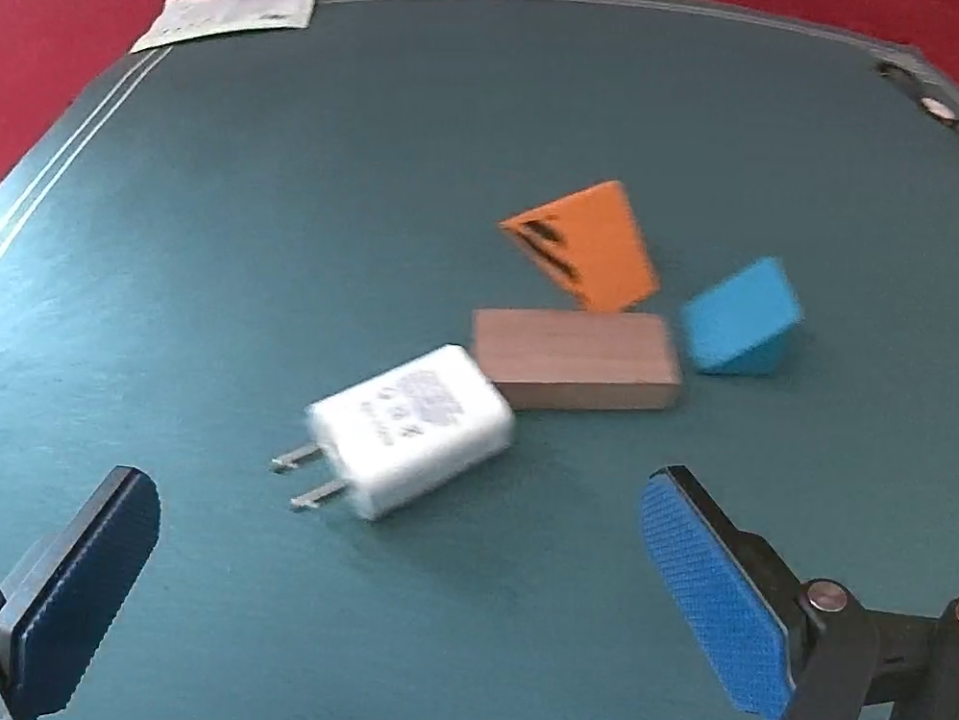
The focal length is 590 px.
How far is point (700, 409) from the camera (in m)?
0.163
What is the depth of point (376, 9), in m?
0.424
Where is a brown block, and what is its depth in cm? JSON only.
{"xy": [547, 359], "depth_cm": 16.4}
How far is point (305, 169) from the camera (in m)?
0.265
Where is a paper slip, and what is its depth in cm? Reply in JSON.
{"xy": [285, 2], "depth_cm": 43.4}
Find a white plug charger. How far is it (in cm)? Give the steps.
Location: (392, 436)
Edge pixels: (363, 382), (419, 495)
Span in pixels = √((419 - 363)² + (495 - 382)²) = 126 px
True span ≈ 3.2 cm
Distance = focal length × true span / span in pixels = 590 × 3.2 / 126 = 15.0 cm
